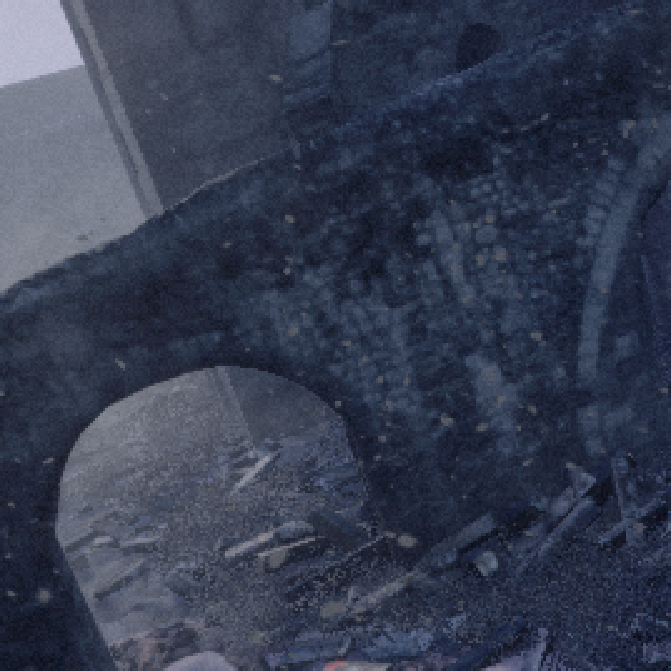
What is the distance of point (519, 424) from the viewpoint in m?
7.87

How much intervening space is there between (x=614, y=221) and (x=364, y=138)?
2683mm

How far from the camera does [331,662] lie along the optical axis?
7.27 m

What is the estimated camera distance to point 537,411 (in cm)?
791

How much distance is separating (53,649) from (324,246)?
418 centimetres

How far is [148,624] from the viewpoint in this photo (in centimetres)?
926

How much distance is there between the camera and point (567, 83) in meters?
7.46

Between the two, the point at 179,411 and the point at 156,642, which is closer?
the point at 156,642

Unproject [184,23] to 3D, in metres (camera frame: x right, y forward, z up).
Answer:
(-2.31, 12.60, 4.84)

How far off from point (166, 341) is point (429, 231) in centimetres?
254

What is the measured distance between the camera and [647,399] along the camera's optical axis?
27.0 feet

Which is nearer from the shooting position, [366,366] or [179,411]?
[366,366]

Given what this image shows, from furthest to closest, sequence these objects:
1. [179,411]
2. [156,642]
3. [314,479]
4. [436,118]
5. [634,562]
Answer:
[179,411] > [314,479] > [156,642] > [436,118] > [634,562]

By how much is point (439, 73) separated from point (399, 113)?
179 inches

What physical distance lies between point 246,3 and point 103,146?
81.7 feet

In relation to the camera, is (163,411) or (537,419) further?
(163,411)

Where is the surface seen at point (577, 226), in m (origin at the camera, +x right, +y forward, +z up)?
(2.40, 7.74, 1.07)

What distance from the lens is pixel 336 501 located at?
1043cm

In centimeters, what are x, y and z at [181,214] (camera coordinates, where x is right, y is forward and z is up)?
(-129, 692, 103)

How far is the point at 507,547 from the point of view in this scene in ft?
26.1

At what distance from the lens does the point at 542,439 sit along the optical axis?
7.94 meters

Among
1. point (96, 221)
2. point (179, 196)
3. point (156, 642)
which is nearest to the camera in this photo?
point (156, 642)

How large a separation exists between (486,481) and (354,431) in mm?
1440
